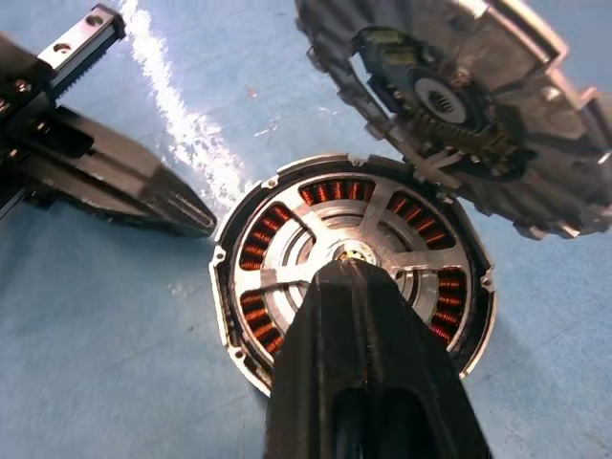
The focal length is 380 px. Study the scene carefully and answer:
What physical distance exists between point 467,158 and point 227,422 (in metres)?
0.123

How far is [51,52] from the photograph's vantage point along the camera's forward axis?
0.449ft

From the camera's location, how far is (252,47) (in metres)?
0.235

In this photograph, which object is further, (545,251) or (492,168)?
(545,251)

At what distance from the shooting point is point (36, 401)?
5.65 inches

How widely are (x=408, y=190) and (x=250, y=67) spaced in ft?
0.456

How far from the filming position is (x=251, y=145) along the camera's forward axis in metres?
0.200

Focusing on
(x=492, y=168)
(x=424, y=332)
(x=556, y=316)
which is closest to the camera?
(x=424, y=332)

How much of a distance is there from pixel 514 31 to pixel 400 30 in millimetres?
26

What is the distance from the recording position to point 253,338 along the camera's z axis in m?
0.123

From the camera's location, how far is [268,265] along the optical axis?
0.444ft

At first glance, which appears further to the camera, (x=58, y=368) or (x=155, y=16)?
(x=155, y=16)

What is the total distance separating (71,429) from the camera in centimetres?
13.9

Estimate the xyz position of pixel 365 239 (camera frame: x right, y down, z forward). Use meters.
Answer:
(0.022, 0.003, 0.136)

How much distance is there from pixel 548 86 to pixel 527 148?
15mm

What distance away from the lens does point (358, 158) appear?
0.483ft

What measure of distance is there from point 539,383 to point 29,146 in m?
0.221

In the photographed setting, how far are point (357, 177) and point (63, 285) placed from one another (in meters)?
0.135

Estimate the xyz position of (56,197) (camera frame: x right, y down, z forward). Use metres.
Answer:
(-0.100, -0.014, 0.151)

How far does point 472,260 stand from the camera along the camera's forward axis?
5.12 inches

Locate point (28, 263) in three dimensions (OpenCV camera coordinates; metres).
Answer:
(-0.125, 0.014, 0.169)

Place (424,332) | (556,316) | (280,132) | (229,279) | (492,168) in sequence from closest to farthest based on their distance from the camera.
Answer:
(424,332) → (492,168) → (229,279) → (556,316) → (280,132)

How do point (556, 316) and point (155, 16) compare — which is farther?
point (155, 16)
